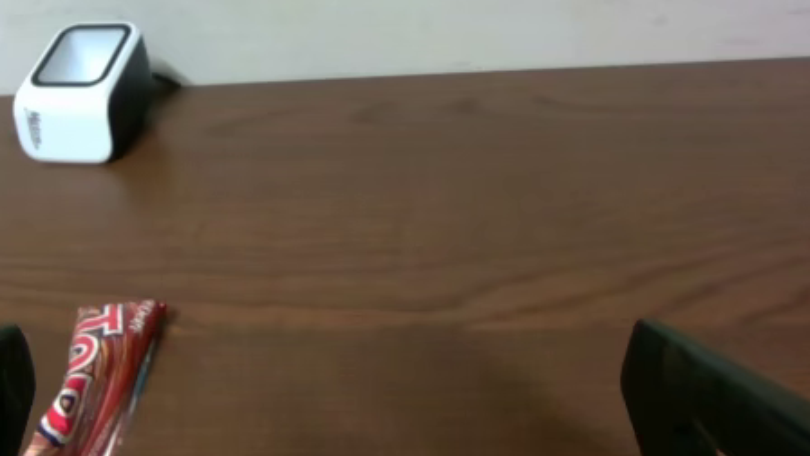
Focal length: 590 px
Measured in the wrist cam image, the packet at pixel 105,402's vertical distance from the end effector's aim line is 14.7 centimeters down.
Horizontally, the packet at pixel 105,402 is offset from the gripper to the left.
